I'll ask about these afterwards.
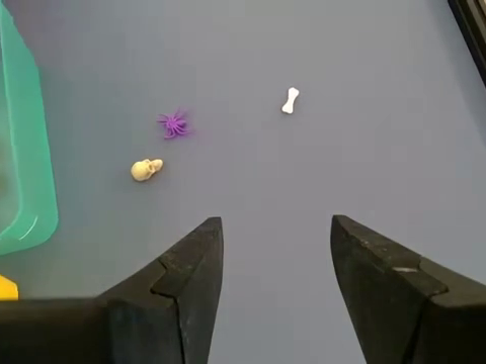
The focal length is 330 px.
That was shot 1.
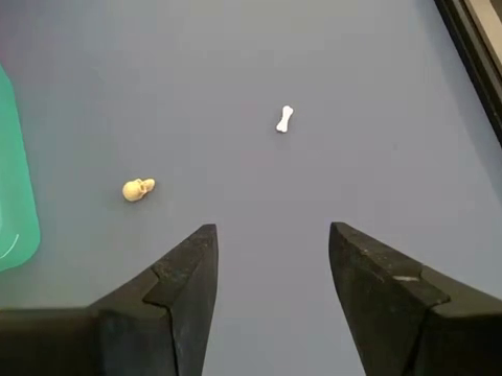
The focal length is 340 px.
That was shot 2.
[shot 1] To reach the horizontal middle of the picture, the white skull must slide right.
